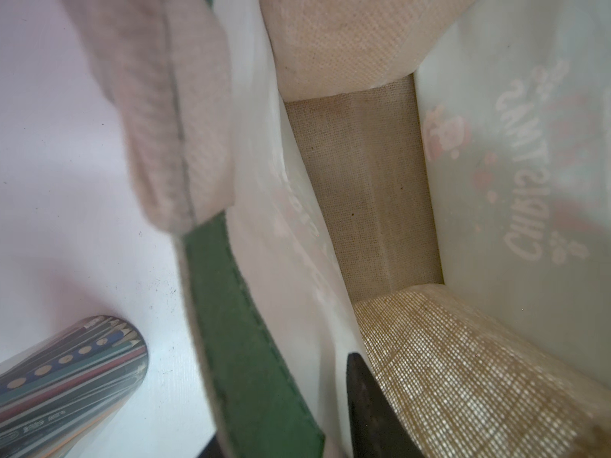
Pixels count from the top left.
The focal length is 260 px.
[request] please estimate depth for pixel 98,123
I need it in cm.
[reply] The depth is 24.1 cm.
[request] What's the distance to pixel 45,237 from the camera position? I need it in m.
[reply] 0.243 m, roughly.
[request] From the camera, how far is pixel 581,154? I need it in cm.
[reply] Looks like 11.8 cm.
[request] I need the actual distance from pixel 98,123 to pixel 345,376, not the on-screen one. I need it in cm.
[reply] ~29.4 cm
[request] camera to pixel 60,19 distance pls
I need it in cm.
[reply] Estimated at 23.4 cm.
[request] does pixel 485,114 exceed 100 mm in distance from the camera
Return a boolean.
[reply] true
